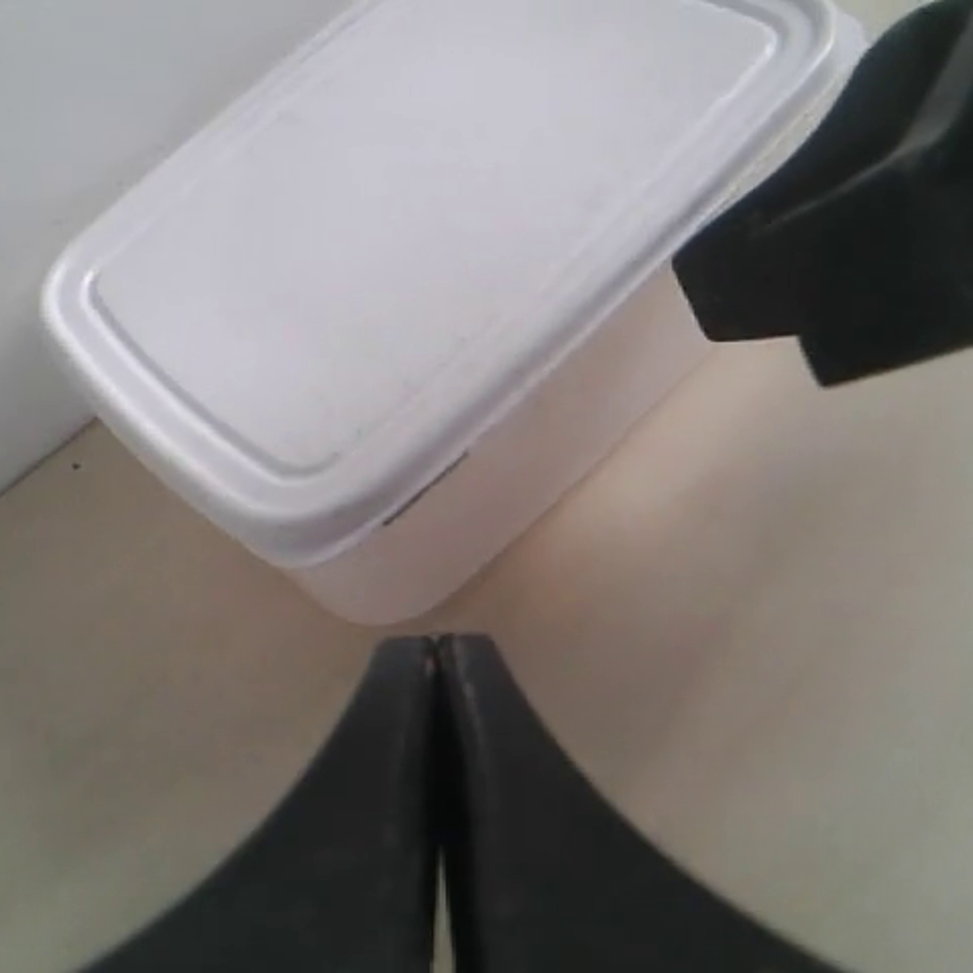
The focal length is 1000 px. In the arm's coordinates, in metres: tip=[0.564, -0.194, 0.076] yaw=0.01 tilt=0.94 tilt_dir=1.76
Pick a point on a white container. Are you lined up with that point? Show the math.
White container: pixel (430, 224)
Where the gripper would land if lowered straight down: (553, 865)
Error right in the picture ≈ -0.012 m
Error up in the picture ≈ 0.127 m
Picture right, in the arm's axes = (cos(yaw), sin(yaw)) = (cos(0.01), sin(0.01)) = (1.000, 0.010)
Picture up, in the arm's axes = (-sin(yaw), cos(yaw)) = (-0.010, 1.000)
Move = error right × picture right + error up × picture up = -0.012 × (1.000, 0.010) + 0.127 × (-0.010, 1.000) = (-0.013, 0.127) m
New position = tip + move = (0.564, -0.194) + (-0.013, 0.127) = (0.551, -0.067) m
Distance to move = √((-0.013)² + 0.127²) = 0.128 m
Lined up (within 0.02 m)? 0.128 ≥ 0.02, so no
